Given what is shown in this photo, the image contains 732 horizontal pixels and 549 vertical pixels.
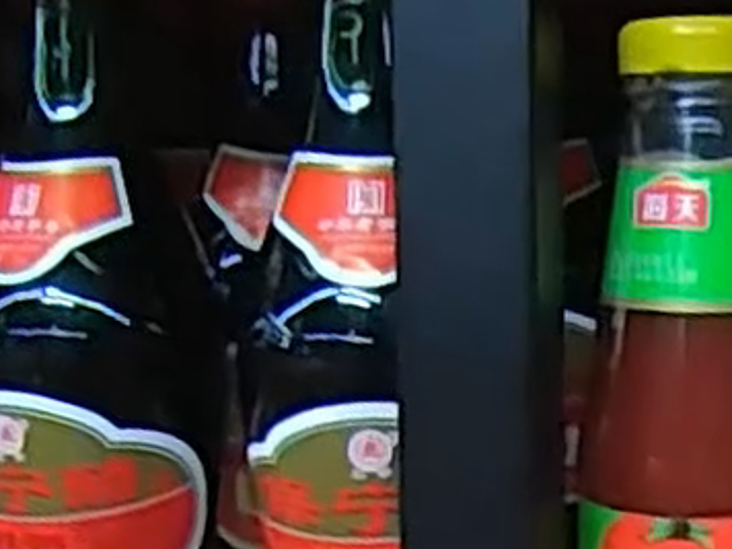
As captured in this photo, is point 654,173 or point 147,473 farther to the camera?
point 147,473

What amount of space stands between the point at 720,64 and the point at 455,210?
0.241 feet

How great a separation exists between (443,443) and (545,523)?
2.9cm

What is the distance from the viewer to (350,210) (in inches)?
14.29

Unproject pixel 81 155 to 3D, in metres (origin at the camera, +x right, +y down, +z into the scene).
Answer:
(-0.076, -0.032, 0.406)

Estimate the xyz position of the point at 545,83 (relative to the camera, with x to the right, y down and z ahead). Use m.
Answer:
(0.037, -0.039, 0.308)

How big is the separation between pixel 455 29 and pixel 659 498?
113mm

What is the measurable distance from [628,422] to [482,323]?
0.173ft

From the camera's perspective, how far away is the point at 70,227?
39.1 cm

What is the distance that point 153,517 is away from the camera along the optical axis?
1.305 ft

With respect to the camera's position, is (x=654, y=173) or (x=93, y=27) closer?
(x=654, y=173)

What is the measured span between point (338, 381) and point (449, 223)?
0.086 meters

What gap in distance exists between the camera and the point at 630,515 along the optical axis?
1.081 ft

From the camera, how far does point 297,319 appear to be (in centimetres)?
37.0

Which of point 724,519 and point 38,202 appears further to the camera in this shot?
point 38,202

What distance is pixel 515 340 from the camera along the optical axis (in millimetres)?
302

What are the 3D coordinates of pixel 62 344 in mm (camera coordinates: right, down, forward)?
(-78, 18, 390)

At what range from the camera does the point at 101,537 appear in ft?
1.289

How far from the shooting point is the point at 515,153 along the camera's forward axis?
29.7 cm

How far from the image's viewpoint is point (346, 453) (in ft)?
1.160

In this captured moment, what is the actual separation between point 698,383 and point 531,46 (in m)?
0.088
